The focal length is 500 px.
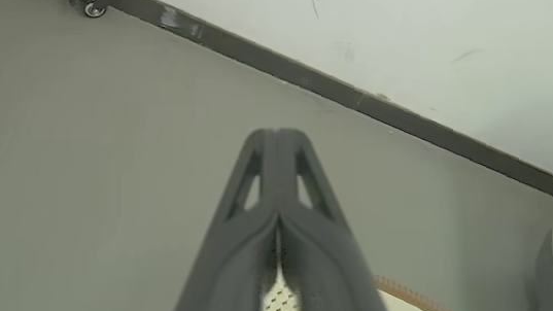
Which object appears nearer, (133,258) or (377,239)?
(133,258)

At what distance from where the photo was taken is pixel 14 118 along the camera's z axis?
676 mm

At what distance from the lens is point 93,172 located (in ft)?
2.209

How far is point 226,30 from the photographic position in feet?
2.934

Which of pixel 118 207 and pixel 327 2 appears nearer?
pixel 118 207

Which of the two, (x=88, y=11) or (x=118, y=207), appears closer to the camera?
(x=118, y=207)

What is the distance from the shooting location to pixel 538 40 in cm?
79.6

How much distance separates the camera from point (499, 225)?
3.005 feet

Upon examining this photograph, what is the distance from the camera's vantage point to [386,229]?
80.9cm

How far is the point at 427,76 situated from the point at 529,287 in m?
0.398

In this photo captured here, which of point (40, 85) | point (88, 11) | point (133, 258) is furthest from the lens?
point (88, 11)

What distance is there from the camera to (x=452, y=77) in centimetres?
87.9

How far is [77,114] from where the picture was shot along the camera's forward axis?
0.717 m

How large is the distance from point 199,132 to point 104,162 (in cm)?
15.3

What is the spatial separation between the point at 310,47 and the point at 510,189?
495 millimetres

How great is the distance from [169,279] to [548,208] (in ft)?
2.549

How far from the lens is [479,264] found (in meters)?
0.839

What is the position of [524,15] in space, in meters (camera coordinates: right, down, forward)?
(0.397, -0.223, 0.768)

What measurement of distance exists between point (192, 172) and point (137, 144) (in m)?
0.088

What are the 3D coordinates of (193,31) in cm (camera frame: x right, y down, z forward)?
(-15.1, -22.7, 89.8)

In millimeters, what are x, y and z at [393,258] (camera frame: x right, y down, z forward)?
(180, 157, 777)

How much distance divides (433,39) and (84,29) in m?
0.585

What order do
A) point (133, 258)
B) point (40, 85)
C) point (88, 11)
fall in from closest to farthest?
point (133, 258) < point (40, 85) < point (88, 11)
